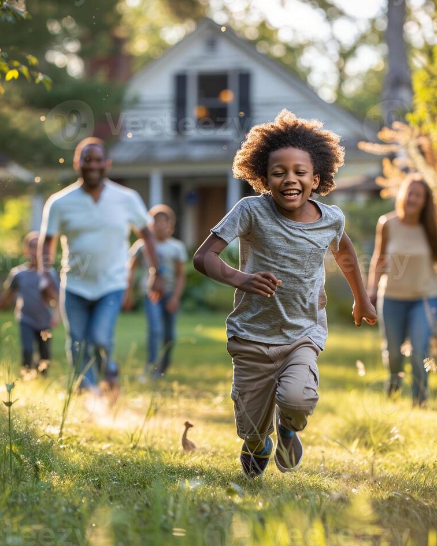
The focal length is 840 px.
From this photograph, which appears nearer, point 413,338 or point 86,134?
point 413,338

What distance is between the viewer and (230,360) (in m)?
11.0

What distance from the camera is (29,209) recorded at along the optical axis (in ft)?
165

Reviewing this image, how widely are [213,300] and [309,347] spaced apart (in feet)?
51.1

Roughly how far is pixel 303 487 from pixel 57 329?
13041mm

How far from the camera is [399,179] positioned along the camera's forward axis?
32.4ft

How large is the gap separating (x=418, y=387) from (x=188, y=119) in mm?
15821

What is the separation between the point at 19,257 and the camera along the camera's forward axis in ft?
60.2

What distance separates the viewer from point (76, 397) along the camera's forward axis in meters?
5.69

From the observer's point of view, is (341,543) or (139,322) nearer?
(341,543)

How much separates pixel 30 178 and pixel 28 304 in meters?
11.1

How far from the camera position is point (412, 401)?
263 inches

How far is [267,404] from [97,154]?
9.50ft

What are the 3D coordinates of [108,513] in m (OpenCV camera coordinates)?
(-0.38, 0.85, 2.94)

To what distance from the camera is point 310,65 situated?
127 feet

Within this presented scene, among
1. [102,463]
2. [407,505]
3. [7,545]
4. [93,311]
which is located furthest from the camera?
[93,311]

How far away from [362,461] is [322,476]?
0.74 meters

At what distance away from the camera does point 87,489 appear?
3605mm

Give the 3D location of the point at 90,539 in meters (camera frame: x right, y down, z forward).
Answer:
(-0.44, 0.91, 2.86)

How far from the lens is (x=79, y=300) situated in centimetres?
634

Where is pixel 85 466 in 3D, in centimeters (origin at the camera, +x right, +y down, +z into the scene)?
(-65, 94, 408)

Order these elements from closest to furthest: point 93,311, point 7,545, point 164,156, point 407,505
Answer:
1. point 7,545
2. point 407,505
3. point 93,311
4. point 164,156

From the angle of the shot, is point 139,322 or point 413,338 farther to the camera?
point 139,322
